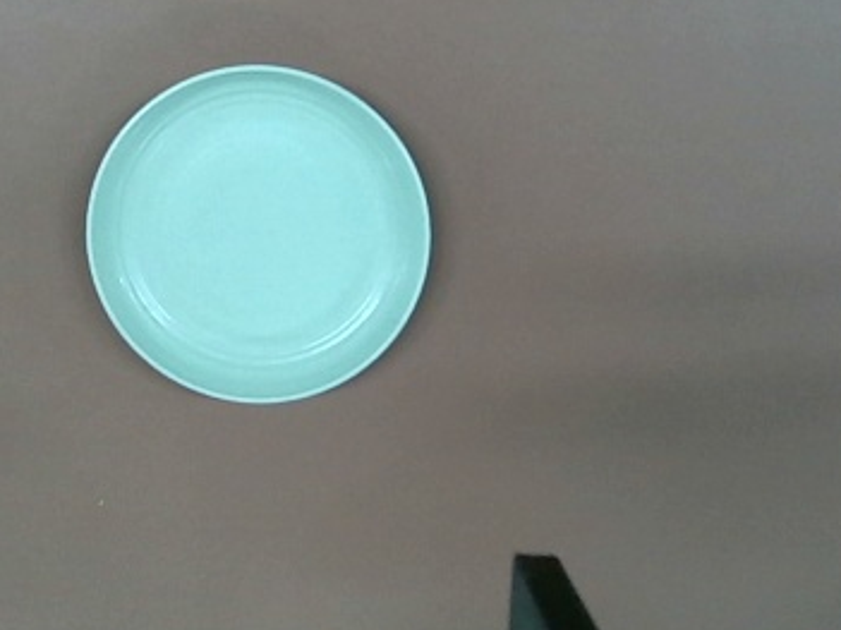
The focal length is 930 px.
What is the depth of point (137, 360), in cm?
57.7
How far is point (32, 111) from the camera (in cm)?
55.2
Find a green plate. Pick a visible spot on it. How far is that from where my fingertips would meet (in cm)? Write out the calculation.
Where the fingertips would meet: pixel (246, 576), depth ≈ 16.4 cm
Green plate: pixel (259, 233), depth ≈ 55.6 cm
Ahead = object depth - fingertip depth = 55.6 - 16.4 = 39.2 cm
Right of the fingertips ≈ -1.8 cm
Down from the fingertips ≈ -6.3 cm
Total distance = √(ahead² + right² + down²) = √(39.2² + (-1.8)² + (-6.3)²) = 39.7 cm
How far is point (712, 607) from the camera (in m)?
0.596
